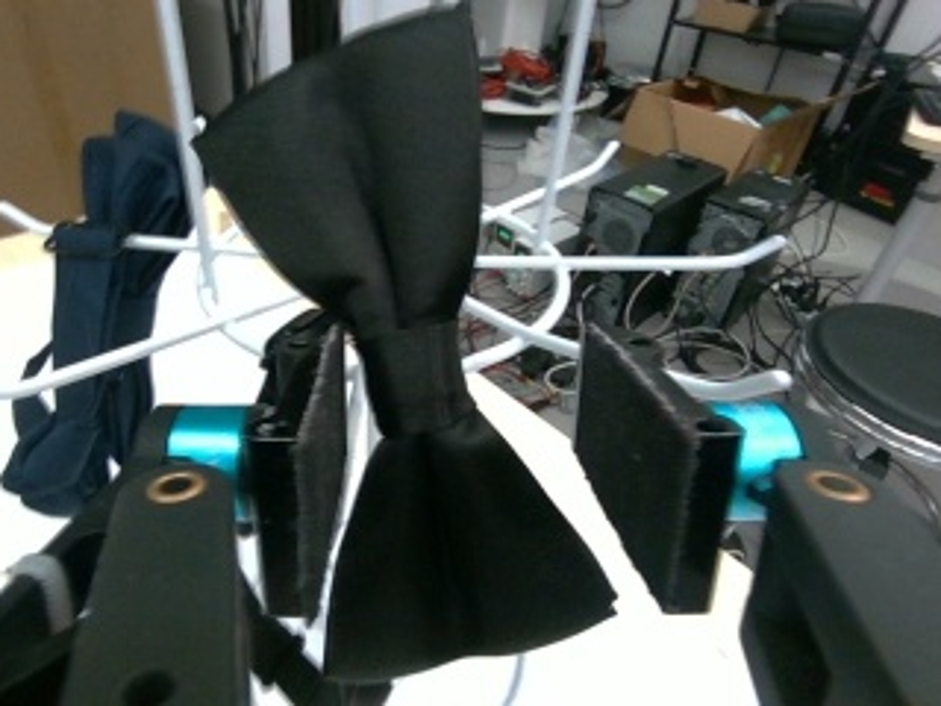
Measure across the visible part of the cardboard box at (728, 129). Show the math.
Physical span ≈ 63.9 cm
Edge pixels: (627, 114), (807, 141)
Apparent span = √((807 − 627)² + (141 − 114)²) = 182 px
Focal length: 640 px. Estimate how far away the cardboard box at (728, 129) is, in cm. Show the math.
Depth = focal length × physical span ÷ apparent span = 640 × 63.9 ÷ 182 = 224.7 cm
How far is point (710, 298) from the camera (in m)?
1.65
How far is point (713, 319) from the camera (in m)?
1.67
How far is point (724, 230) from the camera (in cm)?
150.8
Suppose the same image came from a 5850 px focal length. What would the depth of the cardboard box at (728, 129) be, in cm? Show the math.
Depth = focal length × physical span ÷ apparent span = 5850 × 63.9 ÷ 182 = 2053.9 cm
